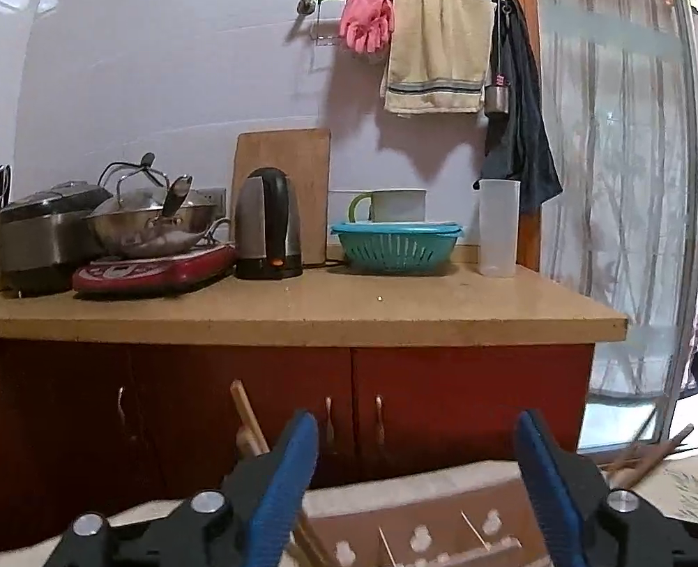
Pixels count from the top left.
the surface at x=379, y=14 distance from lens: 0.907 meters
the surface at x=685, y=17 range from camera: 1.002 meters
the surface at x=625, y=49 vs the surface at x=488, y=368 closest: the surface at x=488, y=368
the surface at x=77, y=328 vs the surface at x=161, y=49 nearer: the surface at x=77, y=328
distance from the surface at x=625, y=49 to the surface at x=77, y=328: 1.777 meters
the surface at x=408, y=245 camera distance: 0.844 meters
